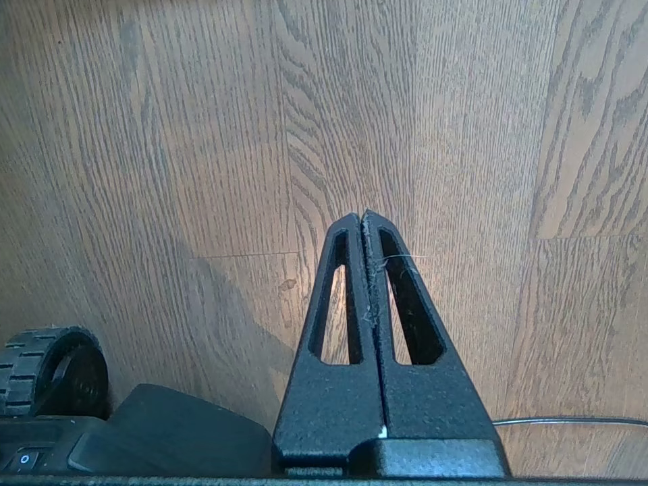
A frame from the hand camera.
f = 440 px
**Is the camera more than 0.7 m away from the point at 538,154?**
No

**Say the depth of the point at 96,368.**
0.502 m

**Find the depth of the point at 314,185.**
0.444 m

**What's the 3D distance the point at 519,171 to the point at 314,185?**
0.204 m

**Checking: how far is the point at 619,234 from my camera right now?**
0.455 m

